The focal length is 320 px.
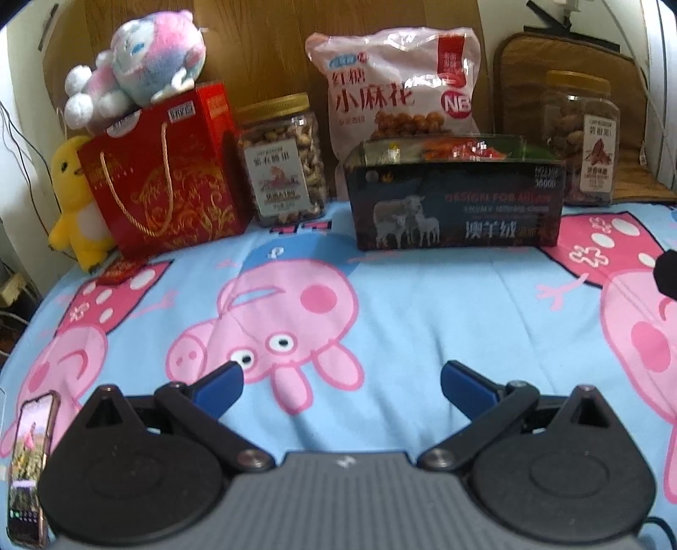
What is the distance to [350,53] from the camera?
12.25 inches

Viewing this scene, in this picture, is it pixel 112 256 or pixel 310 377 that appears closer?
pixel 310 377

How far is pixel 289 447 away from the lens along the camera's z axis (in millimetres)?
157

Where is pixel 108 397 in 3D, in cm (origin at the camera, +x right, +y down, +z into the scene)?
(-7.2, 3.2, 7.1)

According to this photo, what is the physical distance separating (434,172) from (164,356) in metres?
0.269

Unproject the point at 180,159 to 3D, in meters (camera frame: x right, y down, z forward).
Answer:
(-0.195, -0.155, 0.311)

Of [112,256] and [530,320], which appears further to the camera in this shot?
[112,256]

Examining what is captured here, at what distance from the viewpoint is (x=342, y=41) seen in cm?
31.4

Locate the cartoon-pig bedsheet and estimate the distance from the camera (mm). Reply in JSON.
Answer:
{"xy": [402, 296], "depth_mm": 240}

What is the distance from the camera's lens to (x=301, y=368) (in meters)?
0.201

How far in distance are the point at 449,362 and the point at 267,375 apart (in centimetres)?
12.1

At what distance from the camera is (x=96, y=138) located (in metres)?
0.273

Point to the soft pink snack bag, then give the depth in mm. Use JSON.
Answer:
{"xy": [398, 85], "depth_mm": 321}

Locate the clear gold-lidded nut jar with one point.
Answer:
(282,161)

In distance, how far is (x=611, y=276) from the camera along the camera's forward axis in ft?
0.679

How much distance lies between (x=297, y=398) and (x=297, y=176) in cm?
25.4

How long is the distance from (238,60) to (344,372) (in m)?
0.443

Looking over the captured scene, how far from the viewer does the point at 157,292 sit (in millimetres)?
305

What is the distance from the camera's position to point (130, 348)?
238 millimetres

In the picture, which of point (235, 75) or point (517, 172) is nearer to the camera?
point (517, 172)

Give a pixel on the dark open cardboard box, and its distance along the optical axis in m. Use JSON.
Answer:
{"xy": [457, 203], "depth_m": 0.253}
